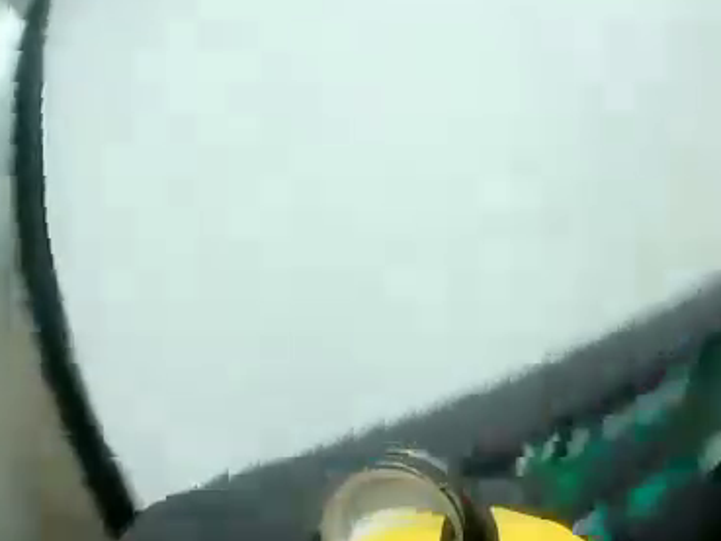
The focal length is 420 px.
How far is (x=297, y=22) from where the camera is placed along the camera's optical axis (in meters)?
0.569

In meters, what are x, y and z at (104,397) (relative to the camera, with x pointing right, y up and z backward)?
(-0.428, -0.178, -0.558)

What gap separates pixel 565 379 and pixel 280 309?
1.271 feet

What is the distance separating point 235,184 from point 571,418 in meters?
0.513

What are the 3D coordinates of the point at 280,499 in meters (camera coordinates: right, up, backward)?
(-0.104, -0.252, -0.418)

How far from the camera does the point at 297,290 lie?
0.571m

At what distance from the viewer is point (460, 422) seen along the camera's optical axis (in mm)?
455

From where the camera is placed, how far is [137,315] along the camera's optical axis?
0.565m

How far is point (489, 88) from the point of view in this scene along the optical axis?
1.880ft

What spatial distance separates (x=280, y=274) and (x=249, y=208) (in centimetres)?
10.5

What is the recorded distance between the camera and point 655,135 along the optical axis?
57.7 centimetres

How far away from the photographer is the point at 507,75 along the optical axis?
0.573 metres

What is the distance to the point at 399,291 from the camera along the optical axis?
57.3 centimetres

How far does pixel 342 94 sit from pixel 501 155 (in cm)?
24.9
